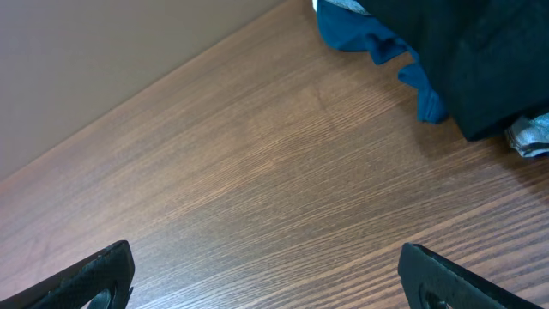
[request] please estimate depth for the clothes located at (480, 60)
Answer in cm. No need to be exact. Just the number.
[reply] 19
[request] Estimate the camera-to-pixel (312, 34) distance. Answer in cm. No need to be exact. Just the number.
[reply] 42
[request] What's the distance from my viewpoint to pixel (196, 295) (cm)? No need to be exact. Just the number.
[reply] 24
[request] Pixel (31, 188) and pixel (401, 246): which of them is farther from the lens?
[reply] pixel (31, 188)
